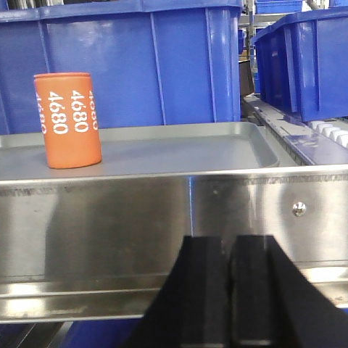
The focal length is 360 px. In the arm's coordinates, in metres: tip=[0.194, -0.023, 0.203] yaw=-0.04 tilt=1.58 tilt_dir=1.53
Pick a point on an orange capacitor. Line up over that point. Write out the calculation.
Orange capacitor: at (67, 119)
Spot straight below the gripper: (225, 251)
Gap right in the image ≈ -0.135 m
Gap up in the image ≈ 0.210 m
Image right, in the arm's axes = (cos(yaw), sin(yaw)) = (cos(-0.04), sin(-0.04)) = (0.999, -0.040)
Image up, in the arm's axes = (-sin(yaw), cos(yaw)) = (0.040, 0.999)
Move = gap right * image right + gap up * image up = -0.135 * (0.999, -0.040) + 0.210 * (0.040, 0.999) = (-0.126, 0.215) m
Goal = tip + move = (0.194, -0.023) + (-0.126, 0.215) = (0.068, 0.192) m
Length of the move = sqrt((-0.126)^2 + 0.215^2) = 0.249 m
Lined up to begin with (within 0.02 m)? 0.249 >= 0.02, so no
